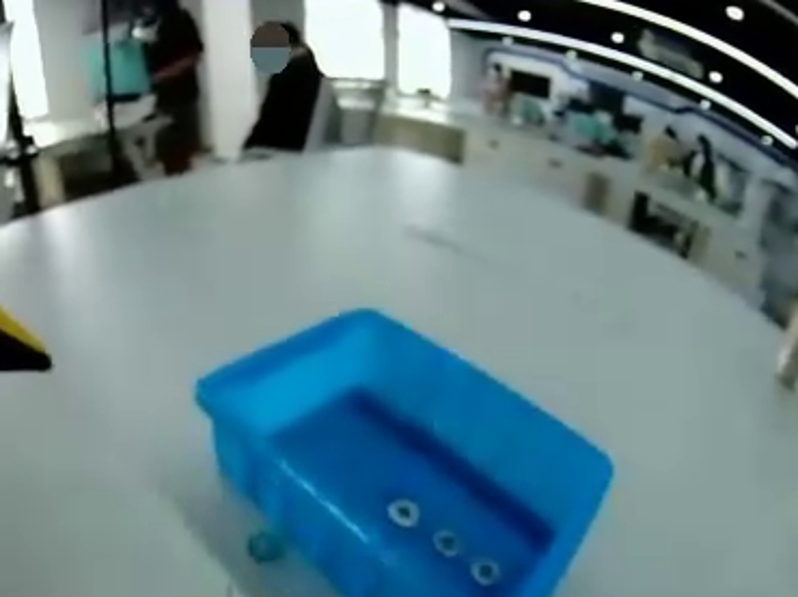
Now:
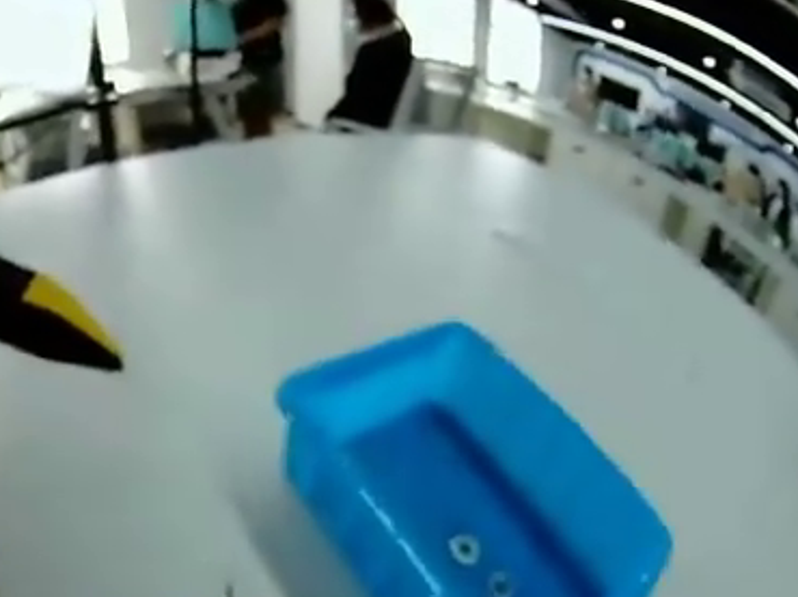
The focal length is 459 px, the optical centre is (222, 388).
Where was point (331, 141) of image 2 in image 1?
[248, 168]
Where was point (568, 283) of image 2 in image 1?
[484, 265]
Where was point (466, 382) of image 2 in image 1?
[383, 364]
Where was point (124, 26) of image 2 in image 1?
[41, 78]
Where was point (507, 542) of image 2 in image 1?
[447, 501]
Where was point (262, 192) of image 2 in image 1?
[179, 224]
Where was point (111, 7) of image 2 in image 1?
[27, 60]
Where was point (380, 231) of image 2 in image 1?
[294, 244]
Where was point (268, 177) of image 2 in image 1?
[185, 209]
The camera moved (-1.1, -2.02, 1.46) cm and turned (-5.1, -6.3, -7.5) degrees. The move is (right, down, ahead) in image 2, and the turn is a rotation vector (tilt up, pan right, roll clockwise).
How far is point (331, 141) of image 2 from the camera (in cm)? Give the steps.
Match in image 1: (248, 168)
Lens distortion: too large to triangulate
Depth ≈ 74.9 cm
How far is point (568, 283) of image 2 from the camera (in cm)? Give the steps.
Match in image 1: (484, 265)
Lens distortion: too large to triangulate
Depth ≈ 37.7 cm
